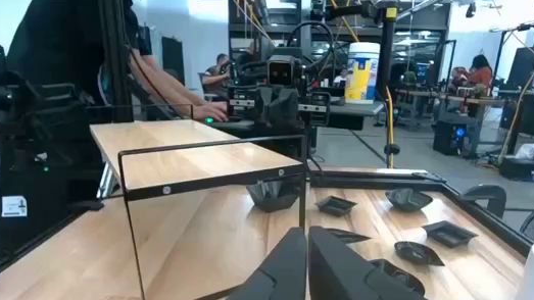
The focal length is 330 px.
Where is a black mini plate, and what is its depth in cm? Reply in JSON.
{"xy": [414, 251], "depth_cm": 47.0}
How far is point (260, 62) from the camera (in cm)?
61.1
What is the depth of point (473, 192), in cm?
66.2
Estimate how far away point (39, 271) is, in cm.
41.7
